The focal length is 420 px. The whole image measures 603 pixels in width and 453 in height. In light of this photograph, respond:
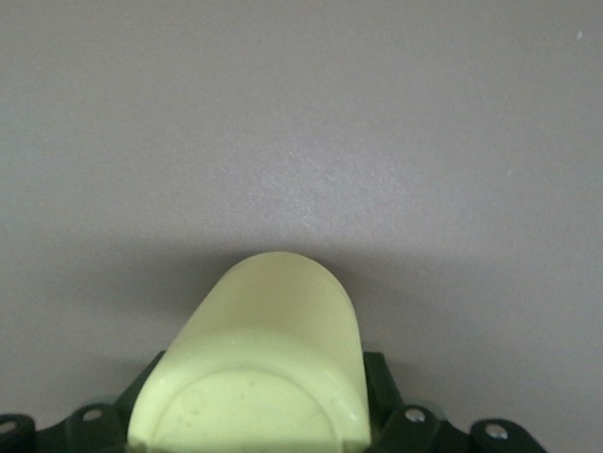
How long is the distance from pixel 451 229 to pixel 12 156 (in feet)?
0.646

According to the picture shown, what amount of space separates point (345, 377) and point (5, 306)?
6.32 inches

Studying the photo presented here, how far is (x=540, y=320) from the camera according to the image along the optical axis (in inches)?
7.03

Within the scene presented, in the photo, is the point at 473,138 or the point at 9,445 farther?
the point at 473,138

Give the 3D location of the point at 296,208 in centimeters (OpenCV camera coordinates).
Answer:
(-0.2, -0.8, 18.2)

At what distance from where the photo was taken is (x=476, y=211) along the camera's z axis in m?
0.180

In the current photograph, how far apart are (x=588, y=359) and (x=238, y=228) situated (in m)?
0.159

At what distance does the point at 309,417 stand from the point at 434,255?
0.100 metres

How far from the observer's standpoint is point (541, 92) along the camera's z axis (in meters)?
0.181

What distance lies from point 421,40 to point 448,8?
0.019m

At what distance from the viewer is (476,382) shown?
17.8cm

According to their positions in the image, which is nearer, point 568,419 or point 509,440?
point 509,440

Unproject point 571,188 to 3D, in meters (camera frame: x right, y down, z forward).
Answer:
(0.117, -0.017, 0.180)

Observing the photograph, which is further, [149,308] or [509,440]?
[149,308]

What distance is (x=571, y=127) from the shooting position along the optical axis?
0.592 feet

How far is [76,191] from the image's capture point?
0.604 ft

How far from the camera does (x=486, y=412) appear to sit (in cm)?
17.8

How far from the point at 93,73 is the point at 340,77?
11.1 centimetres

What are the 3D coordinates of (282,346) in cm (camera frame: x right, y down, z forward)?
(-0.5, 3.1, 10.8)

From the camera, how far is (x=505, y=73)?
0.595 feet

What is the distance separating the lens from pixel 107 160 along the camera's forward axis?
0.604 ft
